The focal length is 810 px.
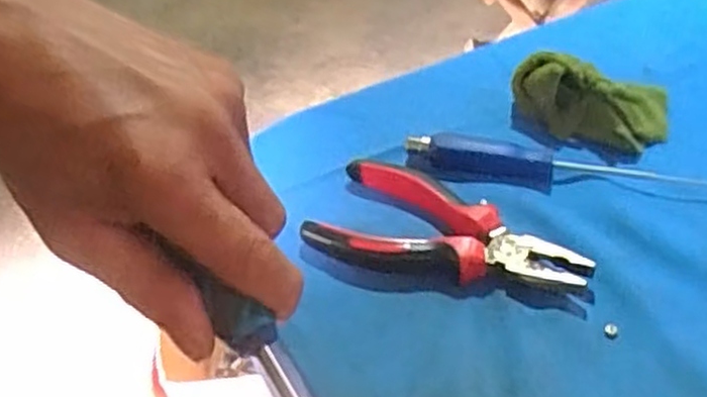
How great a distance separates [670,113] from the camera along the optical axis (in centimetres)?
52.9

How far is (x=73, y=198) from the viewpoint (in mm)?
289

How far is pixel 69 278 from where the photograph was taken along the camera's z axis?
1438 millimetres

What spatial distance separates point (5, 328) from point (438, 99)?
3.718 feet

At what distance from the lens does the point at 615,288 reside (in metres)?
0.419

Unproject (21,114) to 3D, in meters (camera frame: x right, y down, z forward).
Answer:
(-0.107, -0.027, 0.282)

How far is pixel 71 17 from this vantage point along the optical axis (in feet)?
0.989

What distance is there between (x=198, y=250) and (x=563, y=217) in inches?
9.87

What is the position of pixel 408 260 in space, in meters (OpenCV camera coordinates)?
(0.031, 0.034, 0.438)

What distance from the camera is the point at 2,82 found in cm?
28.4

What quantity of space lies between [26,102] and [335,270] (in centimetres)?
20.7

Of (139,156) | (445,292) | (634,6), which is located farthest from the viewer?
(634,6)

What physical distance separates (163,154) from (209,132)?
17mm

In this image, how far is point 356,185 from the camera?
0.498 m

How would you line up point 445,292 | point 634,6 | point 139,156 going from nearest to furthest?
point 139,156
point 445,292
point 634,6

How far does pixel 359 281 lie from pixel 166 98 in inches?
7.59

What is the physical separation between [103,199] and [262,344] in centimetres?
7.6

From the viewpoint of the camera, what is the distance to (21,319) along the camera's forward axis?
1.448m

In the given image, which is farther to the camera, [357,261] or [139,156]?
[357,261]

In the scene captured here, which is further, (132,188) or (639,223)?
(639,223)

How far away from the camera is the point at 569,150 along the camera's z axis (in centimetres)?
50.7

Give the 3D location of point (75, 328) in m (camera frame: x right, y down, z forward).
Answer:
(-0.472, 0.228, 1.450)
